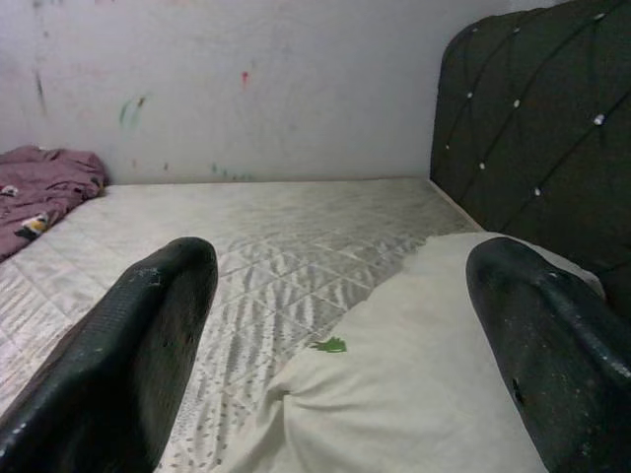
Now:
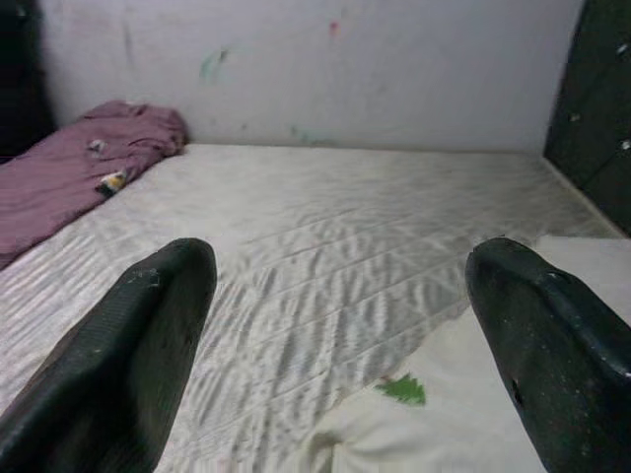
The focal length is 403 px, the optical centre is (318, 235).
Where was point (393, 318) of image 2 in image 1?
[320, 314]
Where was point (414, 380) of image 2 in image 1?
[338, 339]
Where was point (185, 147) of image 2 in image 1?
[106, 189]
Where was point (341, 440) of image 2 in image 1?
[288, 389]
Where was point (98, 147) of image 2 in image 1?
[12, 192]
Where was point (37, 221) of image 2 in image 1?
out of view
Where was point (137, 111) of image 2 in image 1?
[53, 156]
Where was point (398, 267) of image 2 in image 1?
[320, 275]
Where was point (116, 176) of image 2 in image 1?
[38, 220]
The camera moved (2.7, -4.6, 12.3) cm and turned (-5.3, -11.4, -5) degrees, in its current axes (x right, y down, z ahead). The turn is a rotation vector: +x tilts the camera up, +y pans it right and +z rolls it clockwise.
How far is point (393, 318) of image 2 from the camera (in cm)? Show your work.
In image 1: (320, 314)
Lens distortion: small
With the camera's turn undone = (320, 314) rotated by (5.3, 11.4, 5) degrees = (395, 280)
Shift in y = 280 − 318 = -38 px
Pixels from centre = 280 − 235 = 45 px
Depth = (focal length × move down − pixels from centre × move ahead) / shift = (403 × (-4.6) − 45 × 12.3) / (-38) = (-1853.8 − 553.5) / (-38) = -2407.3 / (-38) = 63.4 cm
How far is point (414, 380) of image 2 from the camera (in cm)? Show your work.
In image 1: (338, 339)
Lens distortion: small
With the camera's turn undone = (338, 339) rotated by (5.3, 11.4, 5) degrees = (411, 307)
Shift in y = 307 − 380 = -73 px
Pixels from centre = 307 − 235 = 72 px
Depth = (focal length × move down − pixels from centre × move ahead) / shift = (403 × (-4.6) − 72 × 12.3) / (-73) = (-1853.8 − 885.6) / (-73) = -2739.4 / (-73) = 37.5 cm
